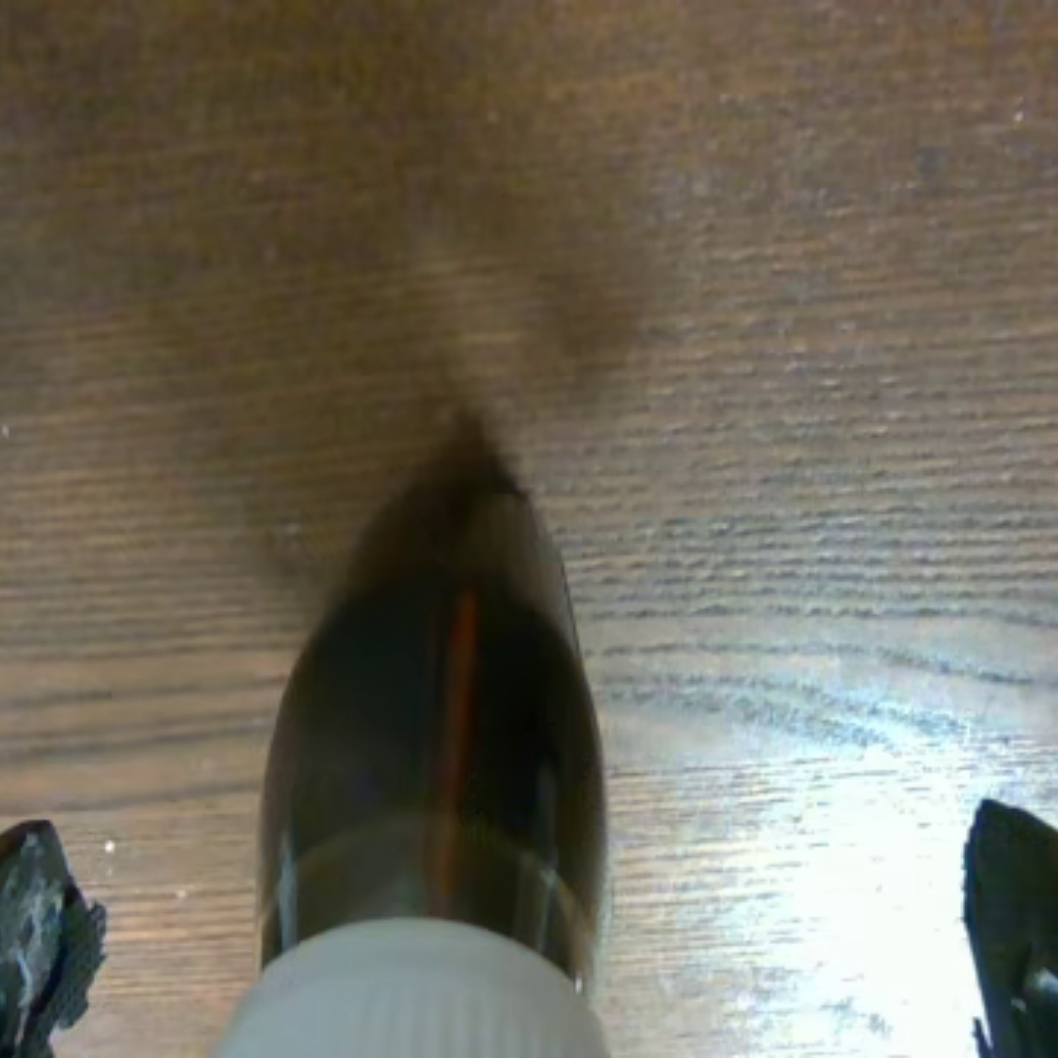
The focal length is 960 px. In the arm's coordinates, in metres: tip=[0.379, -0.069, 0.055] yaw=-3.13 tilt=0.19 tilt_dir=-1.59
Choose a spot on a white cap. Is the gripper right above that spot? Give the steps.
White cap: pixel (401, 985)
Spot straight below the gripper: (479, 648)
Error right in the picture ≈ -0.004 m
Error up in the picture ≈ 0.016 m, after correcting for the viewing angle (in raw pixels, the point is below the landing spot)
Picture right, in the arm's axes = (cos(yaw), sin(yaw)) = (cos(-3.13), sin(-3.13)) = (-1.000, -0.012)
Picture up, in the arm's axes = (-sin(yaw), cos(yaw)) = (0.012, -1.000)
Move = error right * picture right + error up * picture up = -0.004 * (-1.000, -0.012) + 0.016 * (0.012, -1.000) = (0.004, -0.016) m
Goal = tip + move = (0.379, -0.069) + (0.004, -0.016) = (0.383, -0.085) m
Distance to move = sqrt(0.004^2 + (-0.016)^2) = 0.016 m
Lined up (within 0.02 m)? 0.016 < 0.02, so yes
